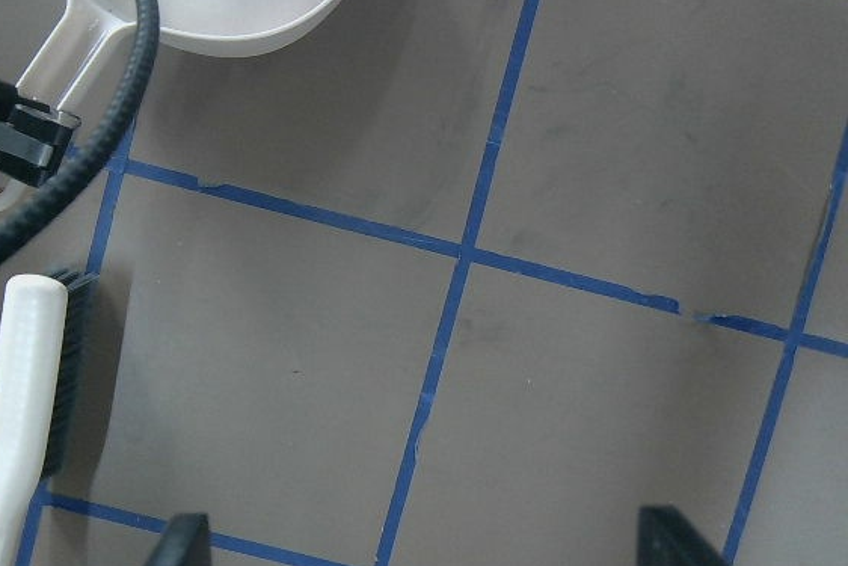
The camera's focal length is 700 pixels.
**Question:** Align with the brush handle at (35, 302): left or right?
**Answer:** left

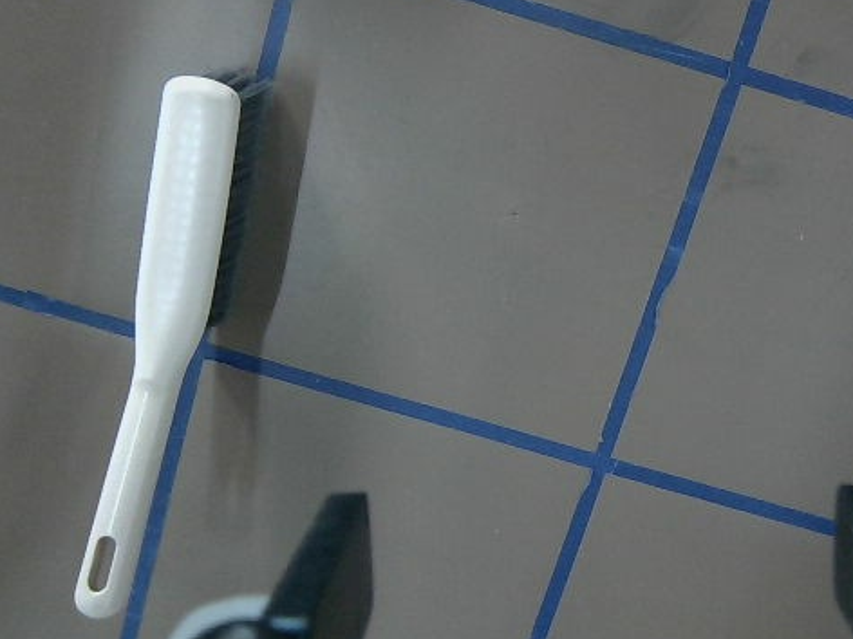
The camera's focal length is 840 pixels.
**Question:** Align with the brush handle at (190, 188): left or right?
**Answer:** left

